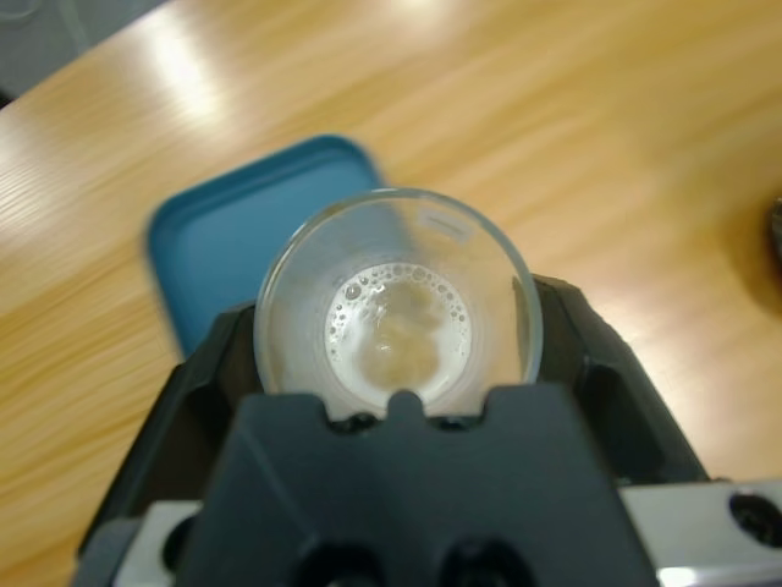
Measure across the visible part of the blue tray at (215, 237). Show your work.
True span ≈ 16.2 cm
Edge pixels: (161, 291), (343, 137)
Span in pixels = sqrt((343 - 161)^2 + (291 - 137)^2) = 238 px
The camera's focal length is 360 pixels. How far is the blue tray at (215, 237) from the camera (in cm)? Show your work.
Distance from the camera = focal length * true span / span in pixels = 360 * 16.2 / 238 = 24.5 cm
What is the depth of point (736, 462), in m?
0.22
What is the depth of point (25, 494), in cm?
25.7
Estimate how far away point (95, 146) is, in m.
0.26
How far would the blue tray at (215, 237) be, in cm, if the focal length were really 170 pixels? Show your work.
Distance from the camera = focal length * true span / span in pixels = 170 * 16.2 / 238 = 11.6 cm
